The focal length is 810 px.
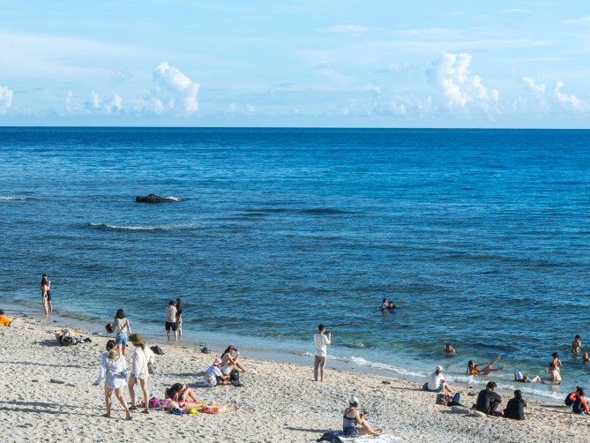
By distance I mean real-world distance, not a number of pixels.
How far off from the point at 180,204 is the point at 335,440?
51.5 m

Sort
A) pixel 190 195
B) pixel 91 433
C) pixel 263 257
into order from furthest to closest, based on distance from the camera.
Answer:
1. pixel 190 195
2. pixel 263 257
3. pixel 91 433

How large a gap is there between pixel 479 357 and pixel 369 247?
63.5 ft

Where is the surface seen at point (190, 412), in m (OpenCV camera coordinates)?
(-2.48, 4.55, 19.49)

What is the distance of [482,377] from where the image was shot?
25.4 metres

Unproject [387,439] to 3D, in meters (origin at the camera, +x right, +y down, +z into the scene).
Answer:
(2.07, 4.85, 18.26)

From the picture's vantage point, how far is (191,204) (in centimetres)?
6829

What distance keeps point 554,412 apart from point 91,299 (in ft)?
66.8

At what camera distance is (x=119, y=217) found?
5957cm

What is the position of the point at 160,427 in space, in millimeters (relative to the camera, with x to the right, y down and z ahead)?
(-2975, 4567, 18129)

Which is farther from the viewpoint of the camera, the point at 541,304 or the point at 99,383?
the point at 541,304

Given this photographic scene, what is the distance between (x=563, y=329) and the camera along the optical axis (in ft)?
98.1

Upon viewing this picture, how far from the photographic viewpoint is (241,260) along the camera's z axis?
42445mm

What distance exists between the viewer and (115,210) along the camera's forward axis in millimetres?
63773

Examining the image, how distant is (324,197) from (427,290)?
38.0 m

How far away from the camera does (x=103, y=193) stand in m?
76.9

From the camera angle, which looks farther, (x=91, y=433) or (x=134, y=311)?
(x=134, y=311)

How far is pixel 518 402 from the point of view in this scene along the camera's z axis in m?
21.0

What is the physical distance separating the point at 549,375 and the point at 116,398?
43.8 ft

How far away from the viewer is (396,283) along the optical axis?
1453 inches

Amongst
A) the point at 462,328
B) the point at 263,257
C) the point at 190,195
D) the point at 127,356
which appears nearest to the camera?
the point at 127,356

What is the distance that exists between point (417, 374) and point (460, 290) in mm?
10627

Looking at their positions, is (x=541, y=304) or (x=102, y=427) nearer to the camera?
(x=102, y=427)
